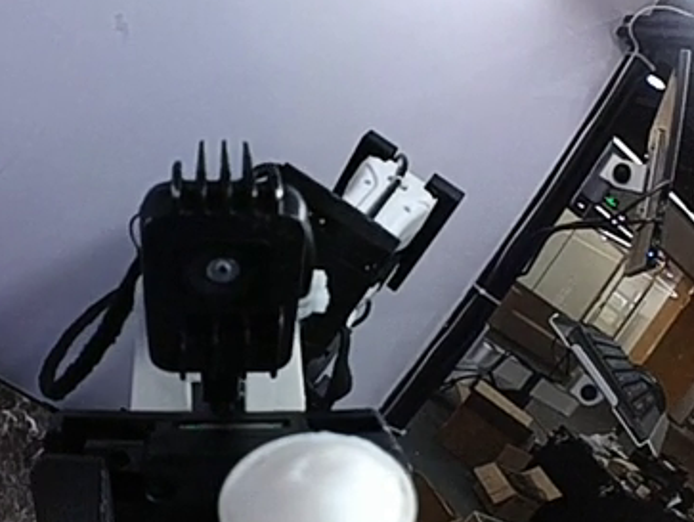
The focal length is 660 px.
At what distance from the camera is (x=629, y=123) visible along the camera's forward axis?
2.435 feet

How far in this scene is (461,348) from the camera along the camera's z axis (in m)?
0.789

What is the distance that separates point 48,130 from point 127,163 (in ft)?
0.304

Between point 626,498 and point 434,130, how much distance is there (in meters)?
3.151

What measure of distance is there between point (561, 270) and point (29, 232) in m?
4.672

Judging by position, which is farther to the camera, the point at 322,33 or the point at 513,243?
the point at 513,243

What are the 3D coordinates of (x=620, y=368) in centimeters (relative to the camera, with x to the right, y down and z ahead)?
(32.1, 12.8, 72.2)

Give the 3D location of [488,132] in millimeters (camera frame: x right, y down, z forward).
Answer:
(162, -144, 727)

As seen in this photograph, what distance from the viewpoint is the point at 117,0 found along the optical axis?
1.982 ft

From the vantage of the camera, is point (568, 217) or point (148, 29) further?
point (568, 217)

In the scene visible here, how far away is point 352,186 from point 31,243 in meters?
0.397

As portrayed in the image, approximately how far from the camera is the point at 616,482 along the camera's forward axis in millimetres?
3196

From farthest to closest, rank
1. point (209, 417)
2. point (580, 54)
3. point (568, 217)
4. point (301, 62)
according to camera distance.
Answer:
1. point (568, 217)
2. point (580, 54)
3. point (301, 62)
4. point (209, 417)

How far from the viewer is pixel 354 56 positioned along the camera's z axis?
2.200 ft

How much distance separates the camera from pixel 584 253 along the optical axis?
487.3 cm

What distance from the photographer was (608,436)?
12.553 ft

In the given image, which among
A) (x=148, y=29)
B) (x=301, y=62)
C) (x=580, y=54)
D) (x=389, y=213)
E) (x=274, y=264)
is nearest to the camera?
(x=274, y=264)

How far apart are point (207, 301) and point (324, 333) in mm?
113

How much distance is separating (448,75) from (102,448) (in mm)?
610

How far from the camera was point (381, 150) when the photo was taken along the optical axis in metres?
0.502

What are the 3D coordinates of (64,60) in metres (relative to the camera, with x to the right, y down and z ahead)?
(-0.292, -0.206, 0.612)

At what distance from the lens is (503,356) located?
811 millimetres

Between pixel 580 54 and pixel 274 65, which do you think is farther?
pixel 580 54
